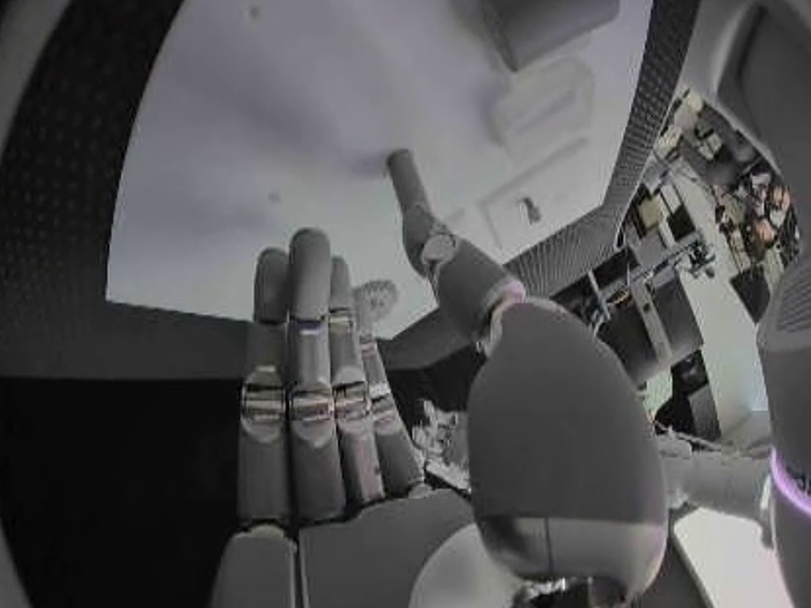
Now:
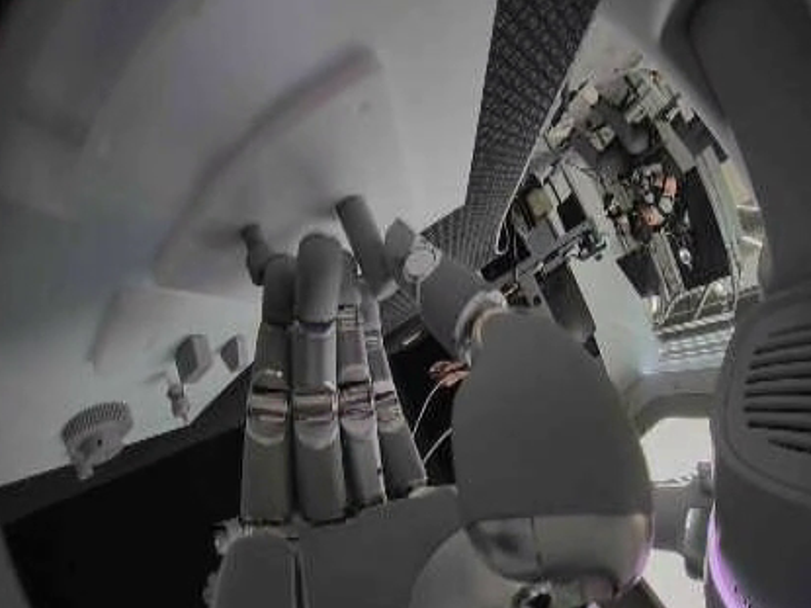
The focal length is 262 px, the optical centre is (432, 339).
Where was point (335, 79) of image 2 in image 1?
[574, 146]
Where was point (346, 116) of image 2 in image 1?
[573, 159]
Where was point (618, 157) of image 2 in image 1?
[728, 167]
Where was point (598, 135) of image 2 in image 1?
[707, 143]
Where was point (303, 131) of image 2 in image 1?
[559, 163]
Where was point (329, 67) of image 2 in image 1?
[573, 142]
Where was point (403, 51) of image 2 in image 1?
[594, 137]
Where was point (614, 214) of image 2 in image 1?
[727, 227]
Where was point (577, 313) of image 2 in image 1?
[687, 330]
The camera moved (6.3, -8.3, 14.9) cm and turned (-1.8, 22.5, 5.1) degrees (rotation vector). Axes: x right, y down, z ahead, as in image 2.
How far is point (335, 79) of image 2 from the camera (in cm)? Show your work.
Match in image 1: (574, 146)
Lens distortion: too large to triangulate
Depth ≈ 6.5 cm
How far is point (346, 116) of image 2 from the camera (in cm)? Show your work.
Match in image 1: (573, 159)
Lens distortion: too large to triangulate
Depth ≈ 7.9 cm
